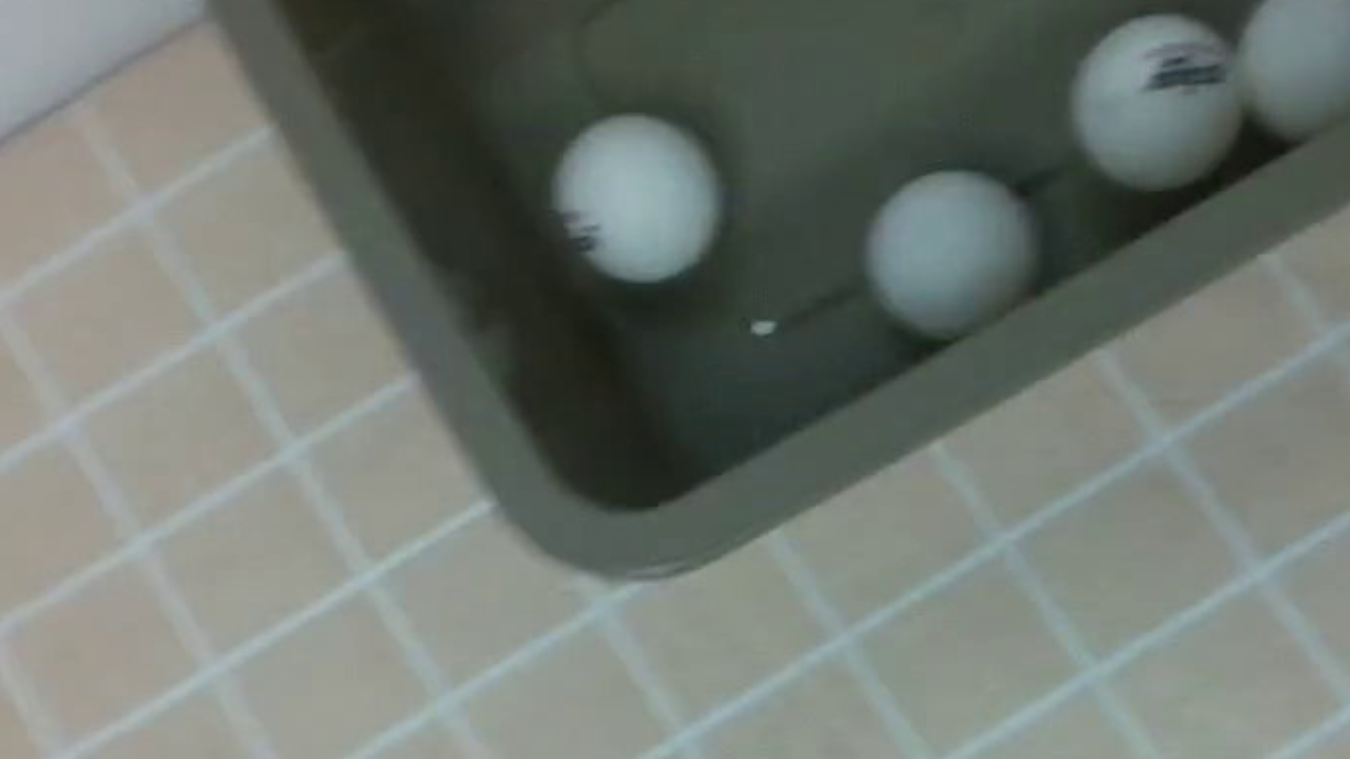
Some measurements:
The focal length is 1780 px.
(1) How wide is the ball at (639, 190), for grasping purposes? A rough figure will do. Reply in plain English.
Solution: My estimate is 4 cm.
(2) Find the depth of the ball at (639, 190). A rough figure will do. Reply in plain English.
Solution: Roughly 42 cm.
